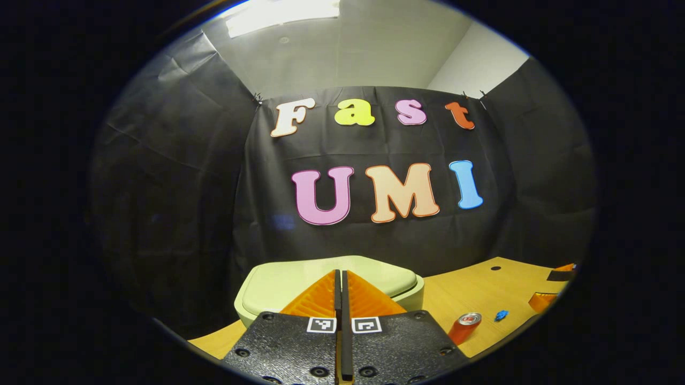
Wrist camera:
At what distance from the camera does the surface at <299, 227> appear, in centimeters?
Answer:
75.1 cm
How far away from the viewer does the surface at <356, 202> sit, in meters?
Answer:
0.741 m
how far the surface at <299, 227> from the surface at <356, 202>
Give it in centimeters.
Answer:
29.2 cm
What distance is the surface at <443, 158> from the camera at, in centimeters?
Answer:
73.9 cm
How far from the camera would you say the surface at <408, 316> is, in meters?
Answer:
0.062 m
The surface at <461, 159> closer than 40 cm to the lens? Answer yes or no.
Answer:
no
